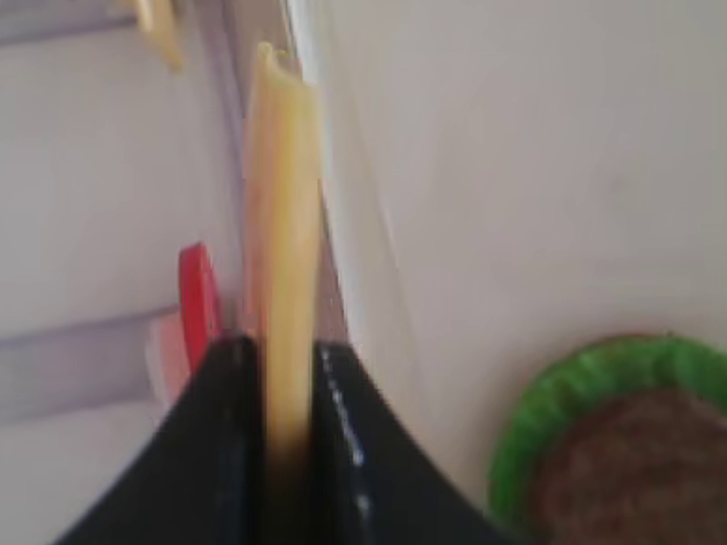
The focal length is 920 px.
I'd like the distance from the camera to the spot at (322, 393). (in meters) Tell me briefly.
0.102 m or so.
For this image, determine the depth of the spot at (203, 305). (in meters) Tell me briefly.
Around 0.292 m.
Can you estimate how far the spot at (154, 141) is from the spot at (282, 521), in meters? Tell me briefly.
My estimate is 0.285 m.
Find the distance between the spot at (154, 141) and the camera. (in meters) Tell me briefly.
About 0.359 m from the camera.
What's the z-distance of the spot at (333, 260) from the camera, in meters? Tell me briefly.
I'd estimate 0.367 m.
